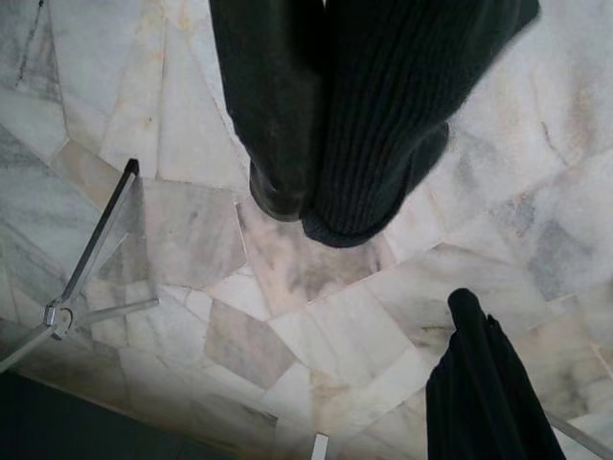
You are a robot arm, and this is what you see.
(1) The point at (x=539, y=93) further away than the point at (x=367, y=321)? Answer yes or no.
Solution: no
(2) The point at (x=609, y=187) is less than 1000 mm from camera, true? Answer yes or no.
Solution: yes
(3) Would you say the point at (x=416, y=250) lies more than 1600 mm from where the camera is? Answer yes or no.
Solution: no
